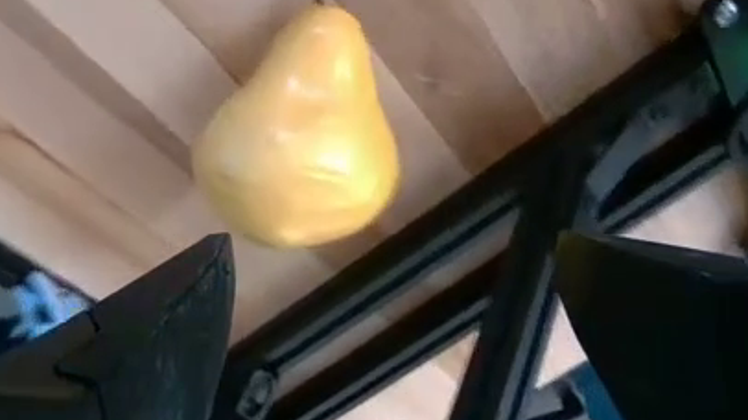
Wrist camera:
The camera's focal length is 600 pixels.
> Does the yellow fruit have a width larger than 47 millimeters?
yep
